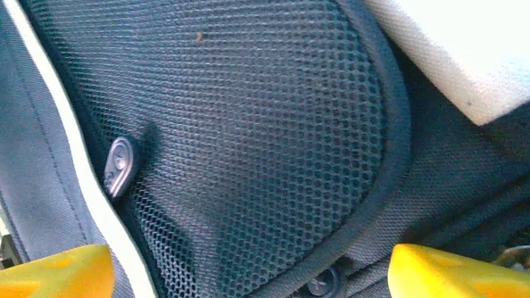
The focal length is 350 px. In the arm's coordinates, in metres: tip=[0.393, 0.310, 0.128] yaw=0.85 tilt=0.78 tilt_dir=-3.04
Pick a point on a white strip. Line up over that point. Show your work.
White strip: at (114, 239)
Going straight down, the gripper lands at: (251, 261)
Error right in the image ≈ -0.052 m
Error up in the image ≈ 0.000 m
Image right, in the arm's axes = (cos(yaw), sin(yaw)) = (cos(0.85), sin(0.85)) = (0.660, 0.751)
Image up, in the arm's axes = (-sin(yaw), cos(yaw)) = (-0.751, 0.660)
Move = error right × image right + error up × image up = -0.052 × (0.660, 0.751) + 0.000 × (-0.751, 0.660) = (-0.034, -0.039) m
New position = tip + move = (0.393, 0.310) + (-0.034, -0.039) = (0.359, 0.271) m
Distance to move = √((-0.034)² + (-0.039)²) = 0.052 m
Lined up before moving (within 0.02 m)? 0.052 ≥ 0.02, so no
